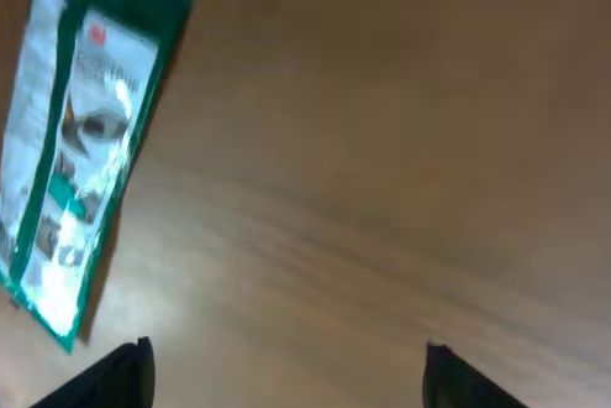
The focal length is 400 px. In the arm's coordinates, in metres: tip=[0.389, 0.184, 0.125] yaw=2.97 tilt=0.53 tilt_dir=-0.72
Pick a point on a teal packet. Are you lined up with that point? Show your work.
Teal packet: pixel (99, 42)
Where the gripper would land: (391, 253)
Error right in the picture ≈ -0.192 m
Error up in the picture ≈ 0.124 m
Picture right, in the arm's axes = (cos(yaw), sin(yaw)) = (cos(2.97), sin(2.97)) = (-0.985, 0.171)
Picture up, in the arm's axes = (-sin(yaw), cos(yaw)) = (-0.171, -0.985)
Move = error right · picture right + error up · picture up = -0.192 · (-0.985, 0.171) + 0.124 · (-0.171, -0.985) = (0.168, -0.155) m
Goal = tip + move = (0.389, 0.184) + (0.168, -0.155) = (0.557, 0.029) m
Distance to move = √(0.168² + (-0.155)²) = 0.229 m
Lined up (within 0.02 m)? 0.229 ≥ 0.02, so no
